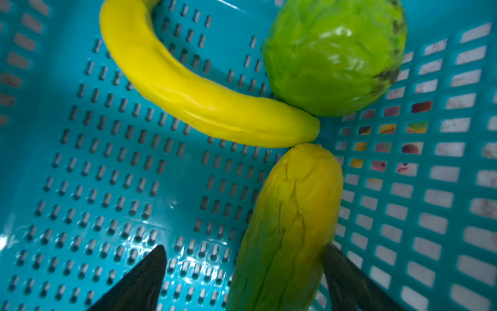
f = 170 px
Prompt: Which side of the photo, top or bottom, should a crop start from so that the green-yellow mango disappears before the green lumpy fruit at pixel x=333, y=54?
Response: bottom

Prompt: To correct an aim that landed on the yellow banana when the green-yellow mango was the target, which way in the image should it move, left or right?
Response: right

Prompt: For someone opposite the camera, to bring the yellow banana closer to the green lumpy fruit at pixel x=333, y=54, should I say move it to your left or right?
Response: left

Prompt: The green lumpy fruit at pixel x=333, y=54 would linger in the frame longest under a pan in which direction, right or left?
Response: right

